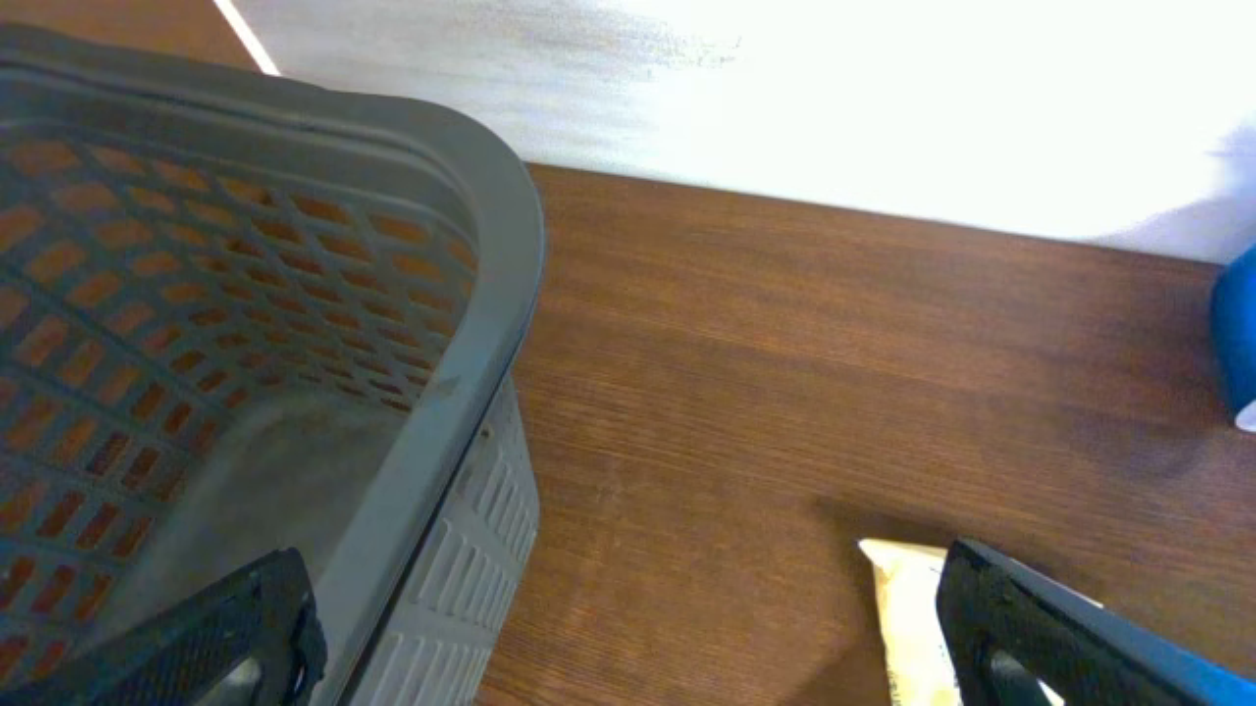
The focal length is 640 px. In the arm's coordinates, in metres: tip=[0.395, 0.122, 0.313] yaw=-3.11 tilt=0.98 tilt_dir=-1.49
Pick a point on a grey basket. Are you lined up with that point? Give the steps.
Grey basket: pixel (295, 295)
Going straight down, the gripper lands at: (667, 687)
Error right in the image ≈ -0.182 m
Error up in the image ≈ 0.169 m
Image right, in the arm's axes = (cos(yaw), sin(yaw)) = (cos(-3.11), sin(-3.11)) = (-1.000, -0.032)
Image up, in the arm's axes = (-sin(yaw), cos(yaw)) = (0.032, -1.000)
Move = error right · image right + error up · image up = -0.182 · (-1.000, -0.032) + 0.169 · (0.032, -1.000) = (0.187, -0.163) m
New position = tip + move = (0.395, 0.122) + (0.187, -0.163) = (0.582, -0.041) m
Distance to move = √(0.187² + (-0.163)²) = 0.248 m
Lined up (within 0.02 m)? 0.248 ≥ 0.02, so no
